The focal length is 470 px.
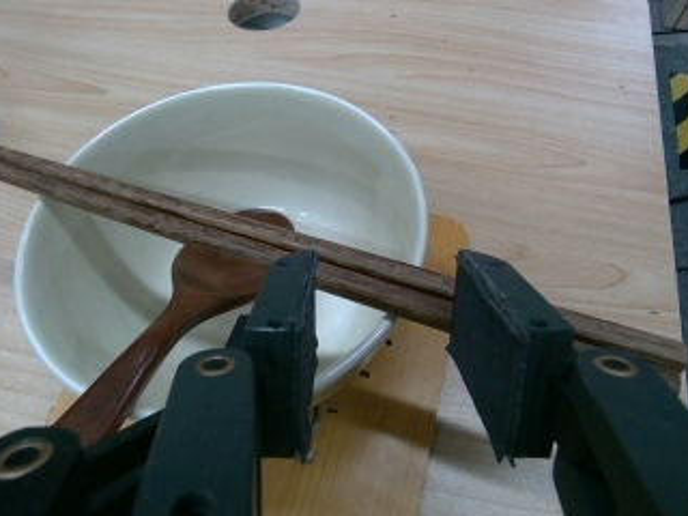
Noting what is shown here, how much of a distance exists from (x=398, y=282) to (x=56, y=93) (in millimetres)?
276

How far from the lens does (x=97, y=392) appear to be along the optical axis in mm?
104

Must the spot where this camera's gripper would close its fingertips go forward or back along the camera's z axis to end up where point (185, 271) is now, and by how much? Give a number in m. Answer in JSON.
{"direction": "forward", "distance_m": 0.044}

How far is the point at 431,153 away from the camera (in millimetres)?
242

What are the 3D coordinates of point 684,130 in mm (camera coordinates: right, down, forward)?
(784, -295, 1065)

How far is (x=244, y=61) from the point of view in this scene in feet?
0.950

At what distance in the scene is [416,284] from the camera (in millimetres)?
106

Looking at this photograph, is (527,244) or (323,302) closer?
(323,302)

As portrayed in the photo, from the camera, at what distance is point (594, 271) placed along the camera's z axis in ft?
0.660

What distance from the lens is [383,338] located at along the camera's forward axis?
0.388 feet

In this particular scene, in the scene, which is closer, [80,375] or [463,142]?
[80,375]

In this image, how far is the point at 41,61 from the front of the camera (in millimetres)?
300

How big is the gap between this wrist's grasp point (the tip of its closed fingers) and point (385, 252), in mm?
52

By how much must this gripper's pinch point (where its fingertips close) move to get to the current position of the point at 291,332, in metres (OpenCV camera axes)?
(-0.017, 0.005, -0.040)

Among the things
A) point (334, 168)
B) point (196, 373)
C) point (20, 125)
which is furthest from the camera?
point (20, 125)

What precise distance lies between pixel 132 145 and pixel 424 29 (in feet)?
0.701

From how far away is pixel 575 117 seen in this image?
252 millimetres

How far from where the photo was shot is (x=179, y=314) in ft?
0.385

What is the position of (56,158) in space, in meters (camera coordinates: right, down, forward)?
(-0.156, -0.054, 0.252)

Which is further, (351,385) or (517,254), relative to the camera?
(517,254)

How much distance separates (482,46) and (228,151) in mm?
190

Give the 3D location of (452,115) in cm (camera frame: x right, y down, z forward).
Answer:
(6.0, -7.9, 25.6)

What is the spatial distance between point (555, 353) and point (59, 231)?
0.477 ft

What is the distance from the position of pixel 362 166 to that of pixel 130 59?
8.43 inches

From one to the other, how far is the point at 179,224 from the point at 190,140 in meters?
0.058

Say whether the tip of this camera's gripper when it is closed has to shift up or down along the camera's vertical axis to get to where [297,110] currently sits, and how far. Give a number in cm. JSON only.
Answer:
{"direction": "up", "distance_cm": 6.0}

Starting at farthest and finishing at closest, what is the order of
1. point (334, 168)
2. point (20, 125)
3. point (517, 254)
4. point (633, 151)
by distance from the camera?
1. point (20, 125)
2. point (633, 151)
3. point (517, 254)
4. point (334, 168)
